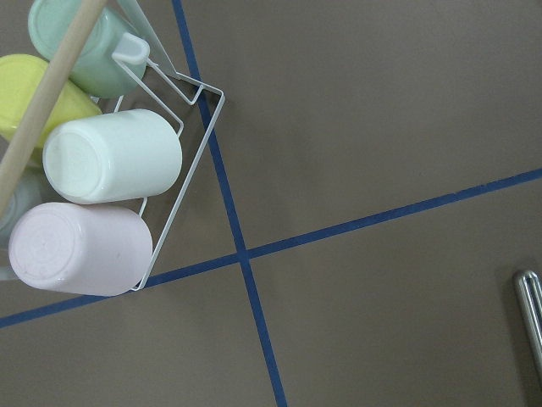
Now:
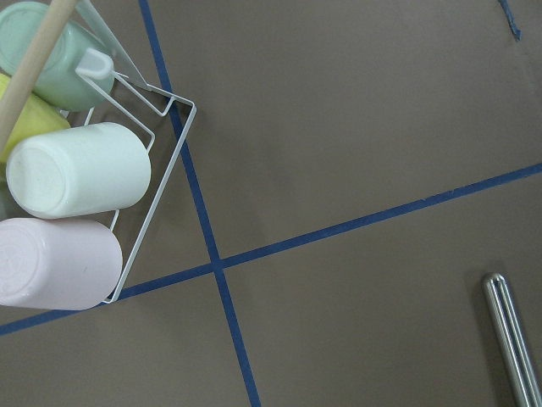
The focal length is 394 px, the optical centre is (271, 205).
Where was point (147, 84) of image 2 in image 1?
[177, 72]
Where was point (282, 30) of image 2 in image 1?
[313, 19]
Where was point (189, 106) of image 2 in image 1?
[217, 95]
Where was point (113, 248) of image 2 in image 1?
[144, 236]
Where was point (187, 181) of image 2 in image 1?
[215, 170]
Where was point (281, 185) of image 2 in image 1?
[309, 176]
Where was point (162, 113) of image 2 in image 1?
[191, 101]
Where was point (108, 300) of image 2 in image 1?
[136, 288]
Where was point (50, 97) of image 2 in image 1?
[84, 82]
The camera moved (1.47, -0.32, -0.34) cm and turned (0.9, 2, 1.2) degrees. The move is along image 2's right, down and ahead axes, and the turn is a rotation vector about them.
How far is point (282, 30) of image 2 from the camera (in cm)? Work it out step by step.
Same point in image 1: (313, 19)
Lens distortion: small
Corrected for the turn = (313, 19) rotated by (-0.9, -2, -1.2) degrees = (295, 26)
Parallax in x = 295 - 282 = 13 px
Pixels from centre = 295 - 271 = 24 px
Depth = (focal length * move right - pixels from centre * move ahead) / parallax = (394 * 1.47 - 24 * (-0.34)) / 13 = (579.18 - (-8.16)) / 13 = 587.34 / 13 = 45.2 cm
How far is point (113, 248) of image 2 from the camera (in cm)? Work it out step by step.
Same point in image 1: (144, 236)
Lens distortion: small
Corrected for the turn = (144, 236) rotated by (-0.9, -2, -1.2) degrees = (129, 245)
Parallax in x = 129 - 113 = 16 px
Pixels from centre = 129 - 271 = -142 px
Depth = (focal length * move right - pixels from centre * move ahead) / parallax = (394 * 1.47 - (-142) * (-0.34)) / 16 = (579.18 - 48.28) / 16 = 530.9 / 16 = 33.2 cm
